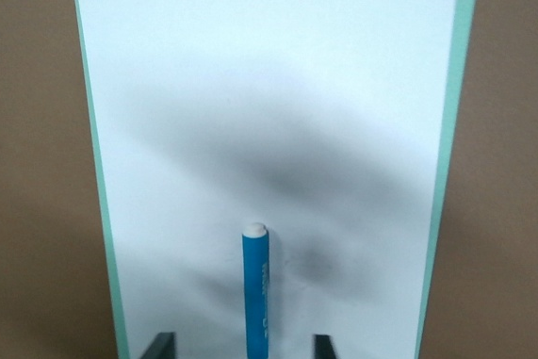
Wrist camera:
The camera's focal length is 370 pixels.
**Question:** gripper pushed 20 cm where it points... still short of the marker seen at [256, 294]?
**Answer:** no

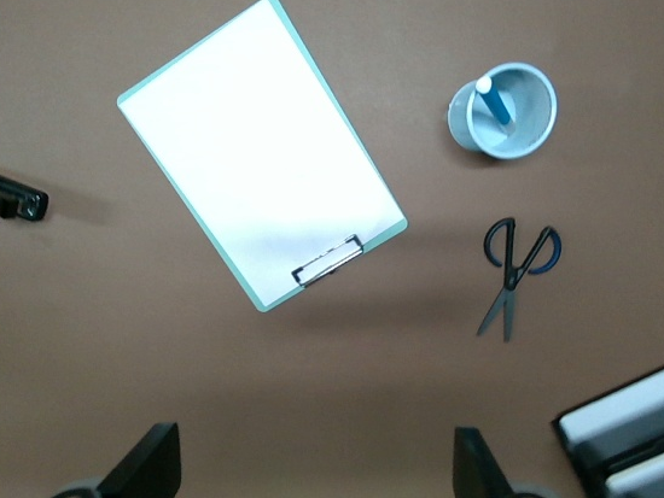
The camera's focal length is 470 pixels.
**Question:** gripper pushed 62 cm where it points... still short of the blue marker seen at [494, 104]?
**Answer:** no

